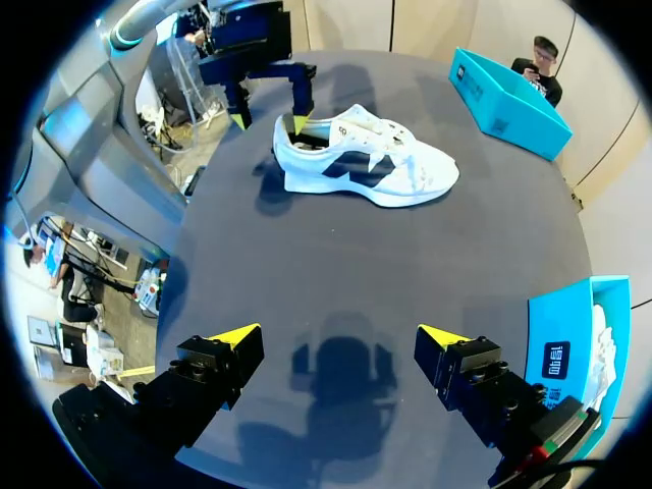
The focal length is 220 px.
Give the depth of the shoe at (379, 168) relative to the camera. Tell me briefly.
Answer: 27.5 centimetres from the camera.
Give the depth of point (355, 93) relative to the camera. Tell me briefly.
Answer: 45.1 centimetres from the camera.
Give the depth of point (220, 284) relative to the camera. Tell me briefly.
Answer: 29.1 centimetres from the camera.
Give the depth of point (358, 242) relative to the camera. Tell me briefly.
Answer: 30.4 centimetres from the camera.
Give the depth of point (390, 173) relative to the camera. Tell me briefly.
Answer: 27.9 centimetres from the camera.
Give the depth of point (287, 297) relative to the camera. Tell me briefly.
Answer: 28.1 centimetres from the camera.
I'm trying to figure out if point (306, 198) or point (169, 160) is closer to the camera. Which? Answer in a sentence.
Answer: Point (306, 198) is in front.
